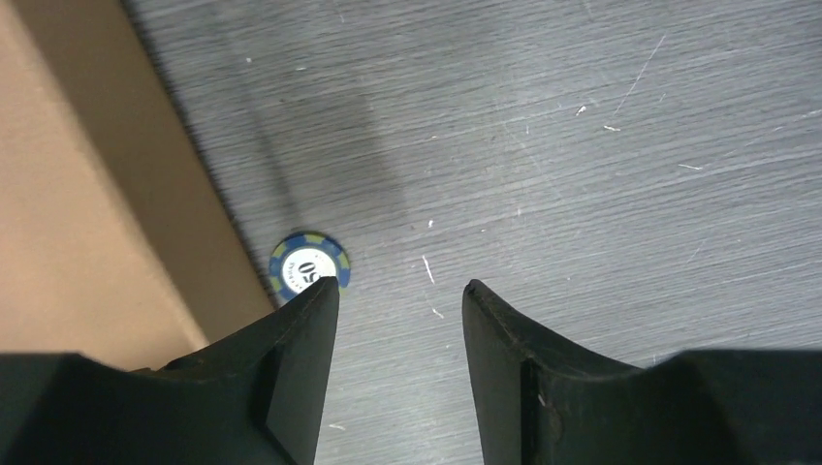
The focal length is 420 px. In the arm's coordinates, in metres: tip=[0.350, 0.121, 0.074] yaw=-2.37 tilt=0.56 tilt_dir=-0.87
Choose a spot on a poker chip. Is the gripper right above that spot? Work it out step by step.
Poker chip: pixel (309, 257)
Spot straight below the gripper: (393, 236)
Offset right in the image ≈ -0.042 m
Offset up in the image ≈ -0.010 m
Image right, in the arm's axes = (cos(yaw), sin(yaw)) = (cos(-2.37), sin(-2.37)) = (-0.717, -0.697)
Image up, in the arm's axes = (-sin(yaw), cos(yaw)) = (0.697, -0.717)
Move = offset right * image right + offset up * image up = -0.042 * (-0.717, -0.697) + (-0.010) * (0.697, -0.717) = (0.023, 0.036) m
Goal = tip + move = (0.350, 0.121) + (0.023, 0.036) = (0.373, 0.157) m
Distance to move = sqrt(0.023^2 + 0.036^2) = 0.043 m
Lined up (within 0.02 m)? 0.043 >= 0.02, so no
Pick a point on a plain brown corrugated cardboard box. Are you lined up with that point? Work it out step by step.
Plain brown corrugated cardboard box: pixel (129, 283)
Spot straight below the gripper: (393, 236)
Offset right in the image ≈ -0.131 m
Offset up in the image ≈ -0.022 m
Image right, in the arm's axes = (cos(yaw), sin(yaw)) = (cos(-2.37), sin(-2.37)) = (-0.717, -0.697)
Image up, in the arm's axes = (-sin(yaw), cos(yaw)) = (0.697, -0.717)
Move = offset right * image right + offset up * image up = -0.131 * (-0.717, -0.697) + (-0.022) * (0.697, -0.717) = (0.079, 0.107) m
Goal = tip + move = (0.350, 0.121) + (0.079, 0.107) = (0.429, 0.228) m
Distance to move = sqrt(0.079^2 + 0.107^2) = 0.133 m
Lined up (within 0.02 m)? 0.133 >= 0.02, so no
